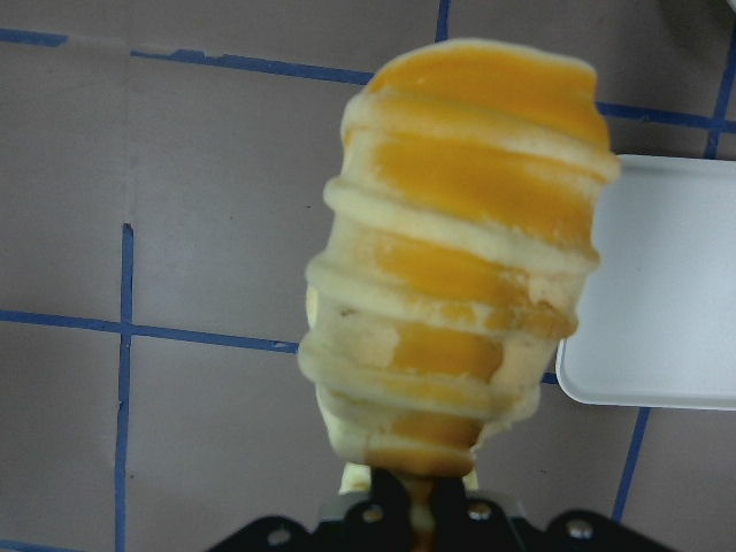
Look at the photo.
> Depth estimate for the spot at <292, 335>, please. (in metres)
0.485 m
> please estimate depth for the spot at <363, 239>
(in metres)
0.111 m
> please estimate depth for the spot at <221, 401>
(in metres)
0.499 m
> Can you measure the spot at <221, 401> to the spot at <311, 511>, in metres?
0.141 m
